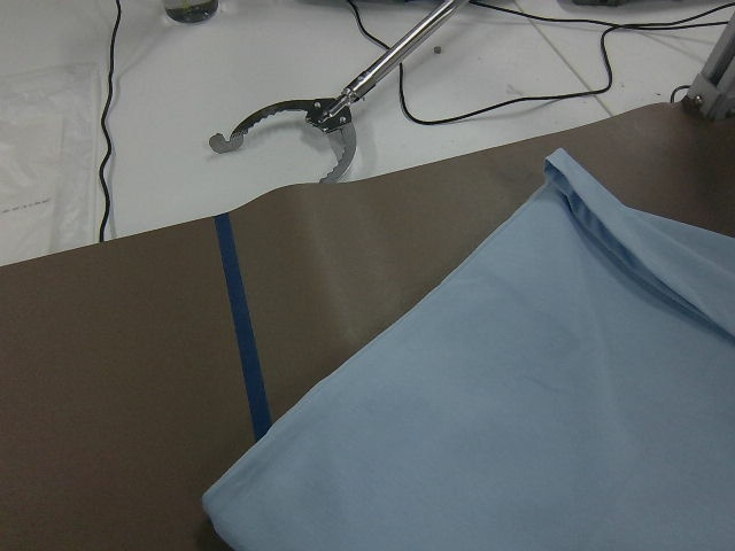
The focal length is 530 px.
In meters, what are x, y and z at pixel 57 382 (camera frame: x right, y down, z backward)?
(-0.176, 0.059, -0.303)

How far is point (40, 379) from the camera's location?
11.98 inches

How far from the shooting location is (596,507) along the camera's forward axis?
0.848 feet

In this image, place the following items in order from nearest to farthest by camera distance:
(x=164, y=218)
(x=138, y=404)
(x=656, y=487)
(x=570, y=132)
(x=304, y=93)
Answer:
(x=656, y=487)
(x=138, y=404)
(x=570, y=132)
(x=164, y=218)
(x=304, y=93)

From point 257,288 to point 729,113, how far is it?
0.368 m

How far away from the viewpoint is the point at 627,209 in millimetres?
344

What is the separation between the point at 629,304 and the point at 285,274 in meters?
0.211

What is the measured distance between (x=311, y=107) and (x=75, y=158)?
0.823 feet

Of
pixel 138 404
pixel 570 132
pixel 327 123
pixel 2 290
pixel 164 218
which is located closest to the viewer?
pixel 138 404

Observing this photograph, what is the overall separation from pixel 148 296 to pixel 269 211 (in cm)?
9.5

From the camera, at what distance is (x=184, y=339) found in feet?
1.037

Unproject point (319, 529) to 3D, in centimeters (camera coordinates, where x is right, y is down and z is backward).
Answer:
(-2.3, 11.9, -25.2)

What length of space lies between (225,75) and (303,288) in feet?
1.311

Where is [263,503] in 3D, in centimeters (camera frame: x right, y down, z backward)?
(-4.9, 10.6, -25.2)

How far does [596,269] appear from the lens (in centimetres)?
33.5

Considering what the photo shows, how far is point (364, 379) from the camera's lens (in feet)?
0.940

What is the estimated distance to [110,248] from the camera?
1.161ft

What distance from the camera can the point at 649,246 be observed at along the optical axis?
1.095 feet

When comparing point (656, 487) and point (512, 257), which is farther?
point (512, 257)

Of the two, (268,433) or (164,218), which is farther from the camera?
(164,218)

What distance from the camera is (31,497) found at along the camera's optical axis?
0.269m

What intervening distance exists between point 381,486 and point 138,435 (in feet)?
0.434

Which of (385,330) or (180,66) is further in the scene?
(180,66)
